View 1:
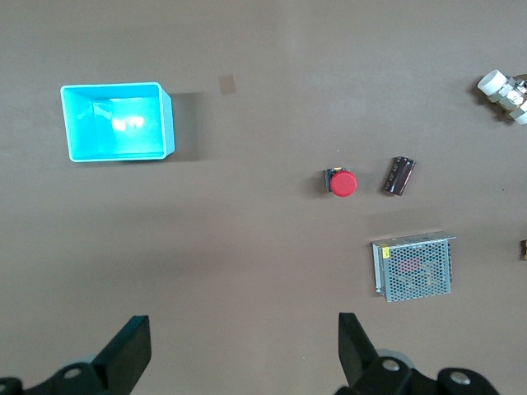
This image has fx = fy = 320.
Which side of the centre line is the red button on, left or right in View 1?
Right
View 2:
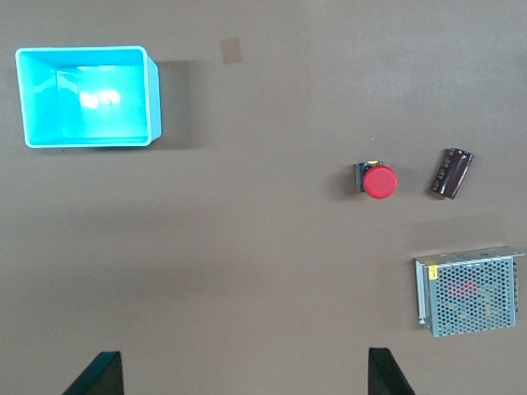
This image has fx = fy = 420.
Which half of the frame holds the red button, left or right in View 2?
Right
